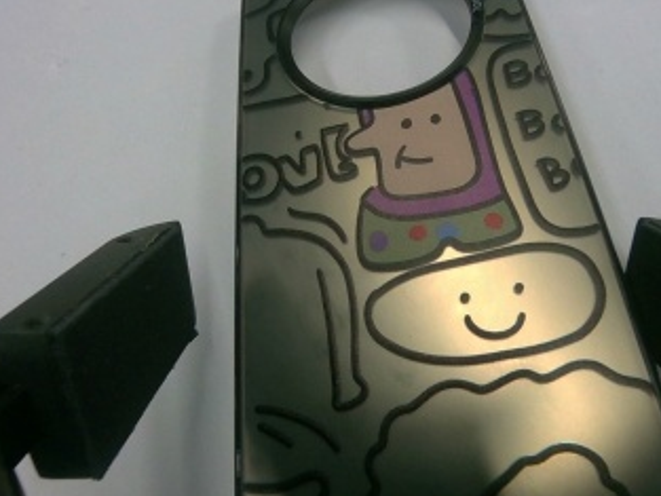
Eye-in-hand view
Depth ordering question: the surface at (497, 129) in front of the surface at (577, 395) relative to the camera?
no
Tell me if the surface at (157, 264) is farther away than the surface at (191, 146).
no
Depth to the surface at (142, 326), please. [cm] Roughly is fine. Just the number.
8
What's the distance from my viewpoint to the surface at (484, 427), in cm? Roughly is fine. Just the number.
8
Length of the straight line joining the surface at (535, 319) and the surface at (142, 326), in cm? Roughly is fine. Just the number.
7
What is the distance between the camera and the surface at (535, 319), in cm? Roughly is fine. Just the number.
8
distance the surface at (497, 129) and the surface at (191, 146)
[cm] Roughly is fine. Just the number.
8
